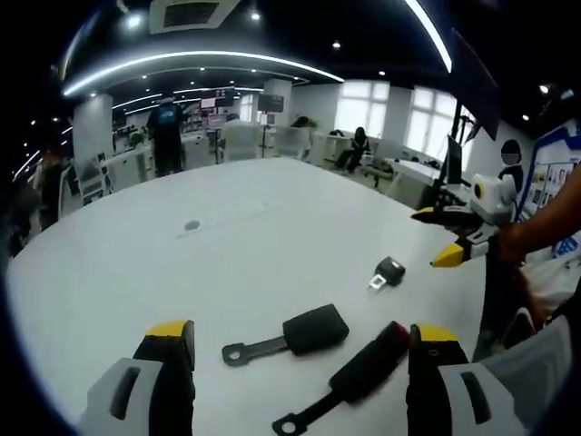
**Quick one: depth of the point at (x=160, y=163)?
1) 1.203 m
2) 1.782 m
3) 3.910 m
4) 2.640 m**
2) 1.782 m

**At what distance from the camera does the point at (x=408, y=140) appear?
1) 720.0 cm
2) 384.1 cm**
2) 384.1 cm

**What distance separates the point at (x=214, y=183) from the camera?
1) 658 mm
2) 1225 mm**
1) 658 mm

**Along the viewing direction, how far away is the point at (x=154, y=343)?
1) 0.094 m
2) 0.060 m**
2) 0.060 m

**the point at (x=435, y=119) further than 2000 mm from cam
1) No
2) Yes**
2) Yes

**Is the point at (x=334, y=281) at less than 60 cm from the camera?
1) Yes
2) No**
1) Yes

